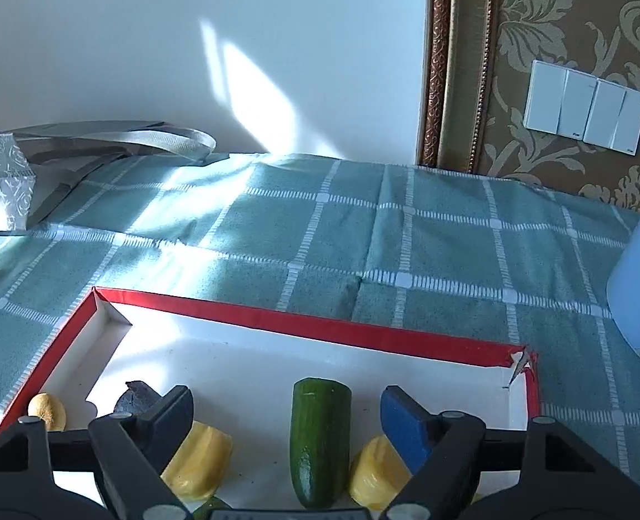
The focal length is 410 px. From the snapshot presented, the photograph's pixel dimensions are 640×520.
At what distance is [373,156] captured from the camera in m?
0.624

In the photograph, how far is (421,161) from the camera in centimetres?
50.7

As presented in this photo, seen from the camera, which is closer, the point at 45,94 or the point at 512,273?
the point at 512,273

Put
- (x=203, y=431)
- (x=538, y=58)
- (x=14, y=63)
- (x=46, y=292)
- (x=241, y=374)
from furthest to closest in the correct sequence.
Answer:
1. (x=14, y=63)
2. (x=538, y=58)
3. (x=46, y=292)
4. (x=241, y=374)
5. (x=203, y=431)

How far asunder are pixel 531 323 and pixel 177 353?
26.7 cm

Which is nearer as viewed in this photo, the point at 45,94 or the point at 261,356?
the point at 261,356

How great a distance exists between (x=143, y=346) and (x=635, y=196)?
0.636 metres

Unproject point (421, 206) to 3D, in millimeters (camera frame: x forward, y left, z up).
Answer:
(416, -104, 56)

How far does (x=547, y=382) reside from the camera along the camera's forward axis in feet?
0.833

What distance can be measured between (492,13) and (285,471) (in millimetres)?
479

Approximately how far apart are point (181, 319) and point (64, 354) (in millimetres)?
93

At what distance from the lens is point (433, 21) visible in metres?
0.394

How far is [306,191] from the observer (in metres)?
0.429

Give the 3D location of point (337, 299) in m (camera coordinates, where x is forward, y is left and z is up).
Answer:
(0.316, -0.013, -0.030)

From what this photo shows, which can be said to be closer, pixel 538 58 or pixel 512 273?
pixel 512 273

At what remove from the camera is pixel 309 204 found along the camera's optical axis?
0.412 metres

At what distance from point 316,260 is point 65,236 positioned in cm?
27.1

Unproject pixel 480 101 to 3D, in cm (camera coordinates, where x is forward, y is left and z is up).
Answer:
(44.7, -19.3, 19.1)

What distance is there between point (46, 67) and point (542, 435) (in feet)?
2.823

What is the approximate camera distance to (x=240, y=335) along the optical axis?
10.84 inches

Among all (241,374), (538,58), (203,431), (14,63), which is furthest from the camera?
(14,63)

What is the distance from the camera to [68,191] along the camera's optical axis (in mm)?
447

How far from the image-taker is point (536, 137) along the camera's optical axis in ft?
1.524
